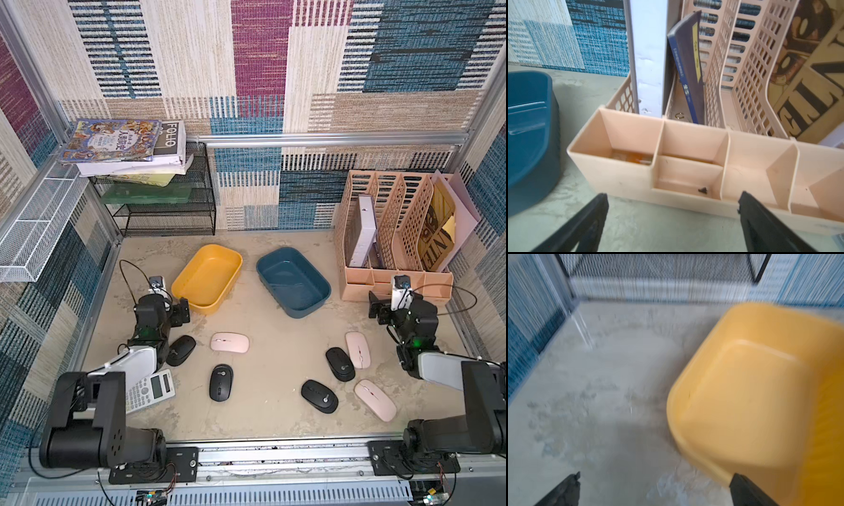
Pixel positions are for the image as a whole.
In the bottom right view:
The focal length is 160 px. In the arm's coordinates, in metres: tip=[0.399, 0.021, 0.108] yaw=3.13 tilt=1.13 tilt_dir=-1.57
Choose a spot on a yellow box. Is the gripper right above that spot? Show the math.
Yellow box: pixel (770, 401)
Where the gripper would land: (662, 499)
Error right in the picture ≈ 0.149 m
Error up in the picture ≈ 0.104 m
Picture right, in the arm's axes = (cos(yaw), sin(yaw)) = (cos(3.13), sin(3.13)) = (-1.000, 0.012)
Picture up, in the arm's axes = (-sin(yaw), cos(yaw)) = (-0.012, -1.000)
Move = error right * picture right + error up * picture up = 0.149 * (-1.000, 0.012) + 0.104 * (-0.012, -1.000) = (-0.150, -0.102) m
Goal = tip + move = (0.399, 0.021) + (-0.150, -0.102) = (0.249, -0.081) m
Distance to move = sqrt((-0.150)^2 + (-0.102)^2) = 0.181 m
Lined up (within 0.02 m)? 0.181 >= 0.02, so no
